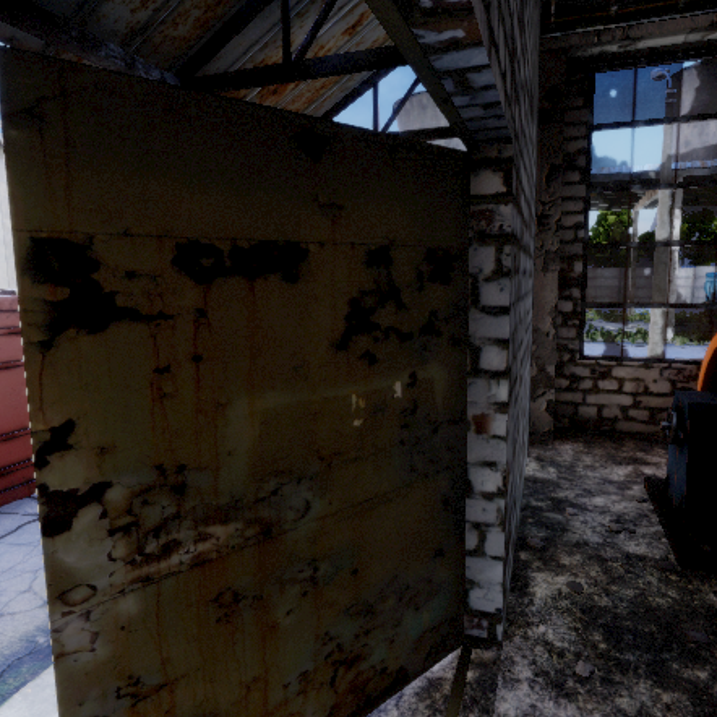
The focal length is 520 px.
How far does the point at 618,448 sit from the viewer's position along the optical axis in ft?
28.5

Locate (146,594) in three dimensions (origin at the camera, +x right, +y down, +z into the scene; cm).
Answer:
(-100, 112, 254)

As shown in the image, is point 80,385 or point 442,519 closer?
point 80,385

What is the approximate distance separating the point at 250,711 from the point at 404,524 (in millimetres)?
1404

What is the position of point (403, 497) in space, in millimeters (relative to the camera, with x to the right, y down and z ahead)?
(315, 954, 3620)

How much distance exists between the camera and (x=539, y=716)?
3623 millimetres

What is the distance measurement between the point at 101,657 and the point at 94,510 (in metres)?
0.70

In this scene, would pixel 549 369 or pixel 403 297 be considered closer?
pixel 403 297

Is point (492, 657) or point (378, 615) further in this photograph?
point (492, 657)

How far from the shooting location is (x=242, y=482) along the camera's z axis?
9.19 ft

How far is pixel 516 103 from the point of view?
373cm

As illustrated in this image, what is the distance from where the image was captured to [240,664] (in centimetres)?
293

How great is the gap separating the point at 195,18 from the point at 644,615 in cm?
561

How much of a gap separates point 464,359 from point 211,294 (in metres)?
2.04

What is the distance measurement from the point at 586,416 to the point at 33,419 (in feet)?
30.7

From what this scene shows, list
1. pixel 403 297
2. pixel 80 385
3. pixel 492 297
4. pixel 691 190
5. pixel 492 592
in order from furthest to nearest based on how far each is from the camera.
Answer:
pixel 691 190 > pixel 492 592 > pixel 492 297 > pixel 403 297 > pixel 80 385

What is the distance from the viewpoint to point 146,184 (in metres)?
2.31

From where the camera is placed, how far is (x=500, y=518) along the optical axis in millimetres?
4013

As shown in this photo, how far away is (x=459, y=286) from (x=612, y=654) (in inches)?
126

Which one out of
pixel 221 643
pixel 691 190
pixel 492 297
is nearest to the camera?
pixel 221 643

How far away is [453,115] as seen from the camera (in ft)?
9.24

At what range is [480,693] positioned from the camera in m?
3.81

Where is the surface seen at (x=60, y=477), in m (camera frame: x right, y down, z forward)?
(-1.25, 0.50, 2.24)
